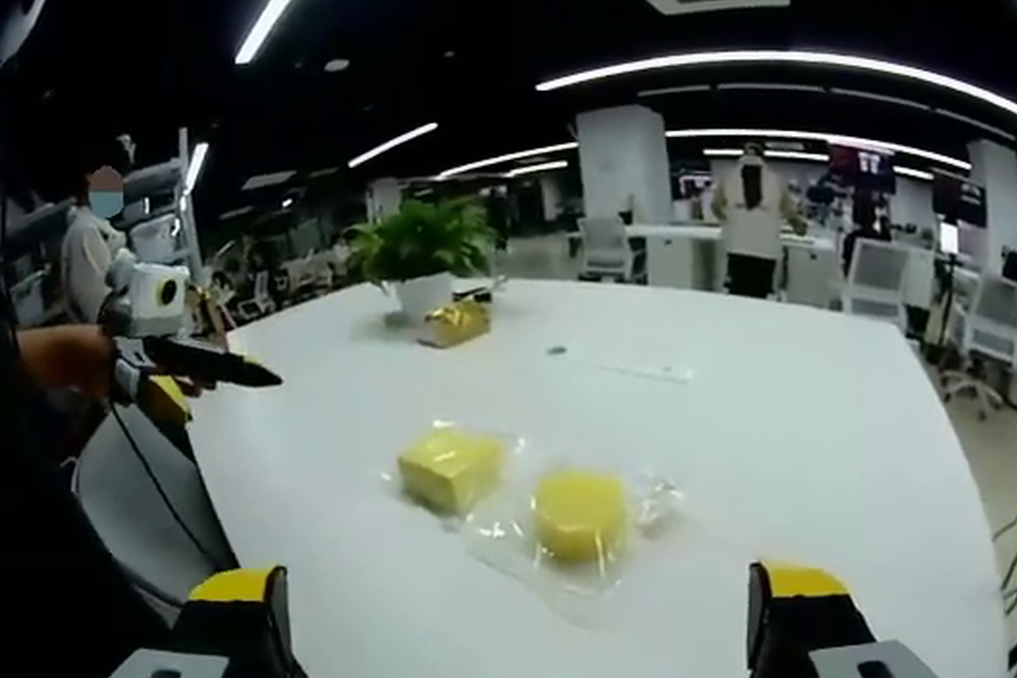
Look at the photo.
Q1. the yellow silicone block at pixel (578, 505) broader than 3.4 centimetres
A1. yep

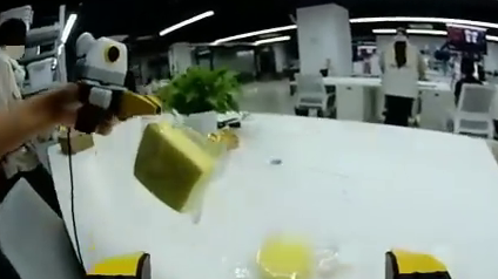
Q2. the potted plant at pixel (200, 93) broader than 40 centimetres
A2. nope

